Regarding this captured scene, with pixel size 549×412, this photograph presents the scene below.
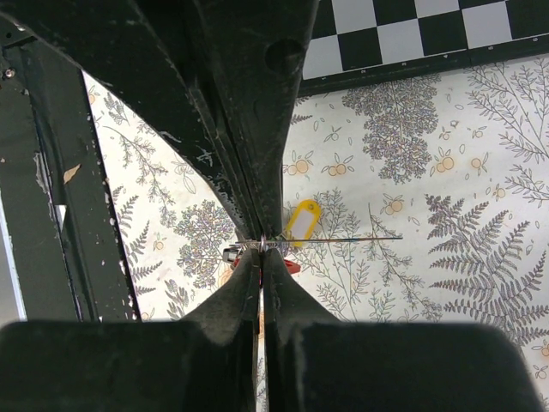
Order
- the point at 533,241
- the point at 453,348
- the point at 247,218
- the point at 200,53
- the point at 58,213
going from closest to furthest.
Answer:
the point at 453,348 < the point at 200,53 < the point at 247,218 < the point at 533,241 < the point at 58,213

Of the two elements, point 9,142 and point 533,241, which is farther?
point 9,142

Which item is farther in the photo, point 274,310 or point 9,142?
point 9,142

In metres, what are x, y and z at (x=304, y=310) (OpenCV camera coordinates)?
(0.007, 0.024, 0.084)

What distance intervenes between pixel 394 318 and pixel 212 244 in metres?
0.184

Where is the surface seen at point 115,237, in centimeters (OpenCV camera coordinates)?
(-16.4, 3.2, 37.6)

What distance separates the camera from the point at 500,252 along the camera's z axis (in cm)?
33.2

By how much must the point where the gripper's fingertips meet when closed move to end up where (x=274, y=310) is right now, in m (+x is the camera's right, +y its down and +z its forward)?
(0.005, 0.004, -0.065)

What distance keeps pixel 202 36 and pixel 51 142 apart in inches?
15.58

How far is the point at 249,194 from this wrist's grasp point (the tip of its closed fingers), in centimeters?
4.3

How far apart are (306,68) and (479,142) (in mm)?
171

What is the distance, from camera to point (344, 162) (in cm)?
35.3

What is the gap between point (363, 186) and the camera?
349 millimetres

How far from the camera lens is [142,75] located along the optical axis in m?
0.071

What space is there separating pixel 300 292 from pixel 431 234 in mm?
279

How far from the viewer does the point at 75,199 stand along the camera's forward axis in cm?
38.3

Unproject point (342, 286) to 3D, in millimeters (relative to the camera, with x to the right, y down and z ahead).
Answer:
(63, 75, 346)

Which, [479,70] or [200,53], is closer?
[200,53]

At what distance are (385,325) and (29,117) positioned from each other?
0.465 m

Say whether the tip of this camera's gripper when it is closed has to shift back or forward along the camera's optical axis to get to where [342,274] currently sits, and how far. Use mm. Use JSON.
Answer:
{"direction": "forward", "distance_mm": 198}

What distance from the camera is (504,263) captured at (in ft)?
1.085

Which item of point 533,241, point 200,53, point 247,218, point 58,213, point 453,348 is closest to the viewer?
point 453,348

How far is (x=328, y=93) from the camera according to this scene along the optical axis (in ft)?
1.175

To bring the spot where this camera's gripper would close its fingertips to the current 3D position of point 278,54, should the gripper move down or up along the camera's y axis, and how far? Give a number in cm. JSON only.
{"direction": "up", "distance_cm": 4.9}

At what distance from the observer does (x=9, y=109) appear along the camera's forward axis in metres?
0.396

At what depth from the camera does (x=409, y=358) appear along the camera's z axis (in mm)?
31

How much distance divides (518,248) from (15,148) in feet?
1.677
